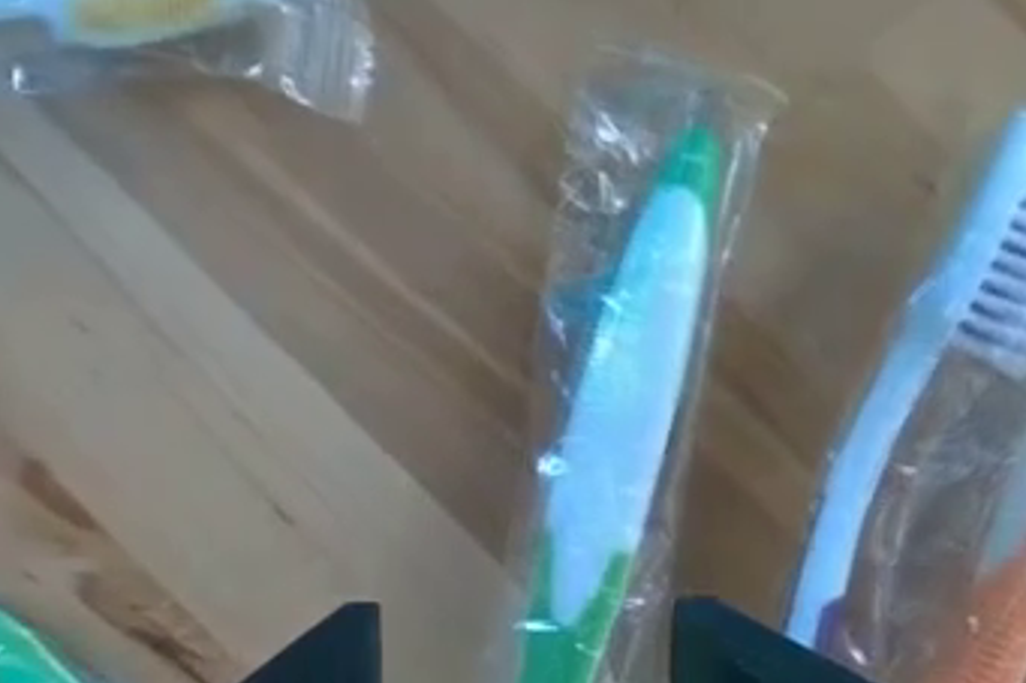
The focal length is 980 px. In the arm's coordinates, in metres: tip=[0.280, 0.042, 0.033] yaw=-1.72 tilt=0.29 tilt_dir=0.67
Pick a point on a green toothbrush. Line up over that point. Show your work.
Green toothbrush: pixel (606, 497)
Where the gripper would land: (562, 582)
Error right in the image ≈ 0.004 m
Error up in the image ≈ 0.012 m
Image right, in the arm's axes = (cos(yaw), sin(yaw)) = (cos(-1.72), sin(-1.72)) = (-0.149, -0.989)
Image up, in the arm's axes = (-sin(yaw), cos(yaw)) = (0.989, -0.149)
Move = error right × image right + error up × image up = 0.004 × (-0.149, -0.989) + 0.012 × (0.989, -0.149) = (0.011, -0.006) m
Goal = tip + move = (0.280, 0.042) + (0.011, -0.006) = (0.291, 0.036) m
Length of the move = √(0.011² + (-0.006)²) = 0.013 m
Already lined up (within 0.02 m)? 0.013 < 0.02, so yes
